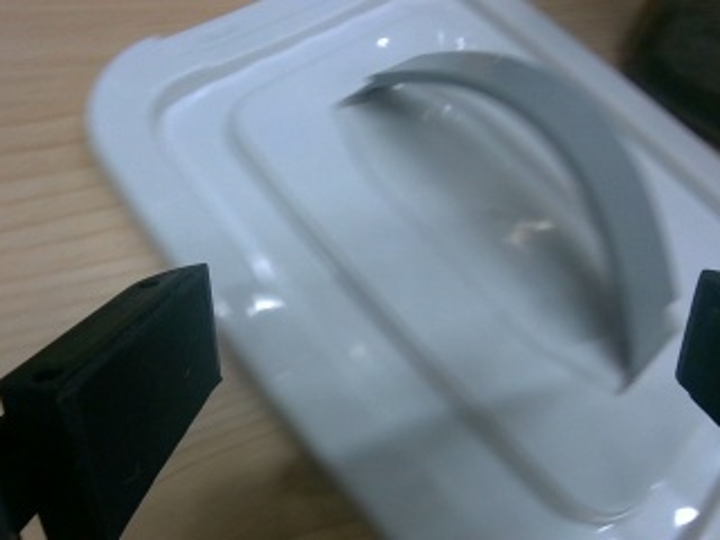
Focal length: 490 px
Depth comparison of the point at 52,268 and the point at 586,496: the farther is the point at 52,268.
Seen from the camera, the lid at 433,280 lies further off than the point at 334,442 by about 2.6 centimeters.
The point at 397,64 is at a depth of 18.8 centimeters.
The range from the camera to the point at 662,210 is 17.0 centimeters.
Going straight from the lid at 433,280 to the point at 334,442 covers 5.7 centimeters.
